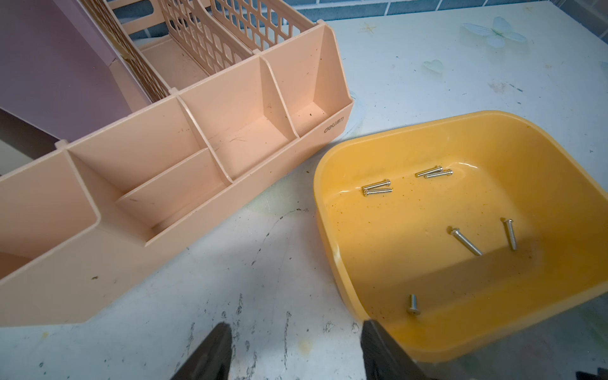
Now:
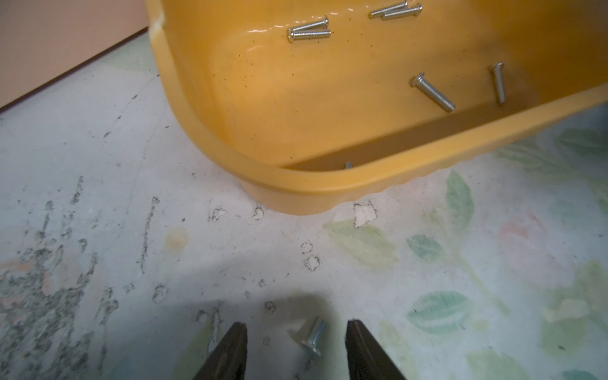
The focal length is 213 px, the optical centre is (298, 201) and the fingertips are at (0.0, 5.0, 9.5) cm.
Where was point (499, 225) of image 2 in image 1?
[519, 346]
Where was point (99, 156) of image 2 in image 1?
[250, 279]
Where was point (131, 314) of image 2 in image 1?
out of view
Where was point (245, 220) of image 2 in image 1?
[347, 332]
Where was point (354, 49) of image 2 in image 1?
[408, 202]
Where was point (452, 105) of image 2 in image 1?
[478, 250]
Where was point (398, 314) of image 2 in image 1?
out of view
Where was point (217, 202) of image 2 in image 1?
[327, 318]
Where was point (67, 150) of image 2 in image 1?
[230, 274]
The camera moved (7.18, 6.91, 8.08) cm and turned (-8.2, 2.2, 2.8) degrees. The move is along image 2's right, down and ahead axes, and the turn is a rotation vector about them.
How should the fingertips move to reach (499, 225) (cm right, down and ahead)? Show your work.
In image 1: (519, 346)
Lens distortion: small, but non-square pixels can throw off triangulation
Depth ≈ 13.1 cm
Right of the camera ≈ 12.5 cm
Down from the camera ≈ 1.3 cm
Offset = (right, down, depth) − fingertips = (12.5, 1.3, 13.1) − (0.0, 5.0, 9.5) = (12.5, -3.7, 3.6) cm
Between the fingers? no
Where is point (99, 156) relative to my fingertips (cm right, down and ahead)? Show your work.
In image 1: (250, 279)
Lens distortion: small
With the camera's turn undone = (250, 279) rotated by (8.2, -2.2, -2.8) degrees = (247, 249)
Shift in x = 247 − 99 = 148 px
Pixels from centre = 247 − 298 = -51 px
Depth = (focal length × move right − pixels from centre × move ahead) / shift = (213 × 7.18 − (-51) × 8.08) / 148 = (1529.34 − (-412.08)) / 148 = 1941.42 / 148 = 13.1 cm
Right of the camera ≈ -12.2 cm
Down from the camera ≈ -2.6 cm
Offset = (right, down, depth) − fingertips = (-12.2, -2.6, 13.1) − (0.0, 5.0, 9.5) = (-12.2, -7.6, 3.6) cm
Between the fingers? no
